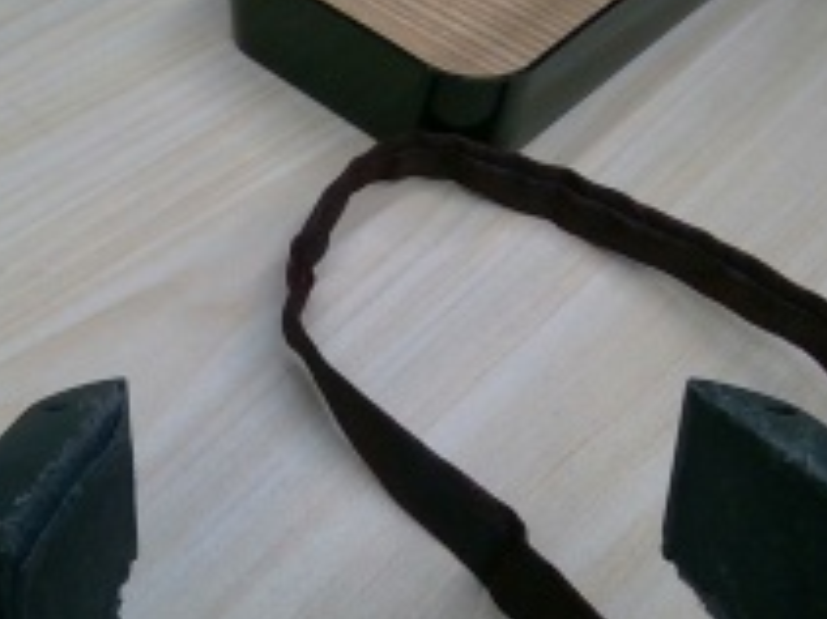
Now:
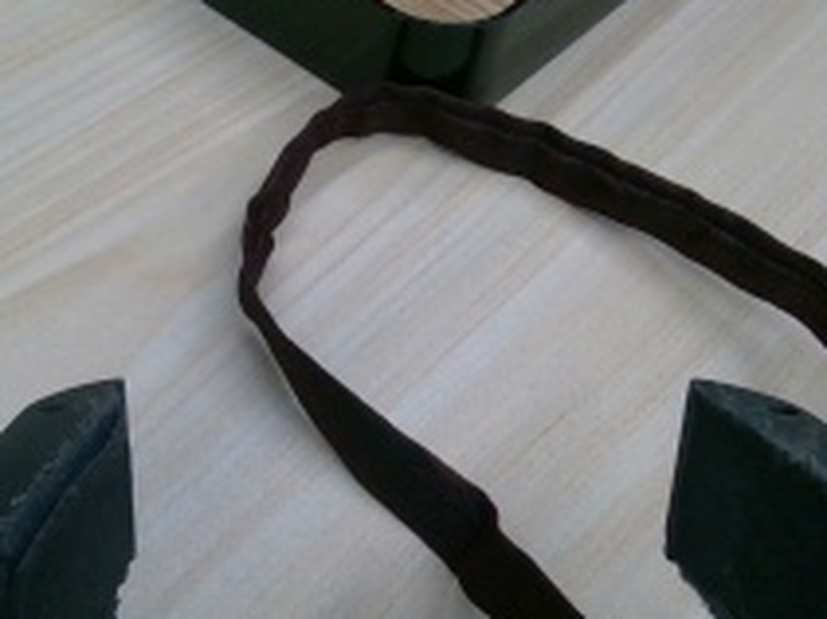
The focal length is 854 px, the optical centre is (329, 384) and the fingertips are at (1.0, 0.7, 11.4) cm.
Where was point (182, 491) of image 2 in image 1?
[231, 508]
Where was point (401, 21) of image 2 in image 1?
[433, 75]
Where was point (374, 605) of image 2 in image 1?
[410, 614]
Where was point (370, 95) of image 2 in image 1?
[402, 142]
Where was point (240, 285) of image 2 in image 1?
[284, 316]
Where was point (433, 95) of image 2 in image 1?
[461, 143]
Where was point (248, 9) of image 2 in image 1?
[287, 61]
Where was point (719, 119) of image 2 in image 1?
[730, 165]
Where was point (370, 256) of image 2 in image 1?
[404, 291]
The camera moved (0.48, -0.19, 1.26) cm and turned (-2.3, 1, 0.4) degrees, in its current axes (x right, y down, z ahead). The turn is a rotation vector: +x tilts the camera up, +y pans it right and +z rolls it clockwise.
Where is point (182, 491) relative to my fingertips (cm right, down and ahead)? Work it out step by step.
In image 1: (231, 508)
Lens distortion: small
With the camera's turn undone = (231, 508) rotated by (2.3, -1, -0.4) degrees = (217, 474)
Parallax in x = 217 - 182 = 35 px
Pixels from centre = 217 - 329 = -112 px
Depth = (focal length * move right - pixels from centre * move ahead) / parallax = (854 * 0.48 - (-112) * 1.26) / 35 = (409.92 - (-141.12)) / 35 = 551.04 / 35 = 15.7 cm
Right of the camera = (x - centre x) * depth / focal length = (182 - 329) * 15.7 / 854 = -2.7 cm
Down from the camera = (y - centre y) * depth / focal length = (491 - 384) * 15.7 / 854 = 2.0 cm
From the fingertips = (right, down, depth) - fingertips = (-2.7, 2.0, 15.7) - (1.0, 0.7, 11.4) = (-3.7, 1.3, 4.3) cm
Between the fingers? no
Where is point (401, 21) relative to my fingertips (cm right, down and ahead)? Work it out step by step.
In image 1: (433, 75)
Lens distortion: small
With the camera's turn undone = (433, 75) rotated by (2.3, -1, -0.4) degrees = (417, 36)
Parallax in x = 417 - 401 = 16 px
Pixels from centre = 417 - 329 = 88 px
Depth = (focal length * move right - pixels from centre * move ahead) / parallax = (854 * 0.48 - 88 * 1.26) / 16 = (409.92 - 110.88) / 16 = 299.04 / 16 = 18.7 cm
Right of the camera = (x - centre x) * depth / focal length = (401 - 329) * 18.7 / 854 = 1.6 cm
Down from the camera = (y - centre y) * depth / focal length = (21 - 384) * 18.7 / 854 = -7.9 cm
From the fingertips = (right, down, depth) - fingertips = (1.6, -7.9, 18.7) - (1.0, 0.7, 11.4) = (0.6, -8.6, 7.3) cm
Between the fingers? no
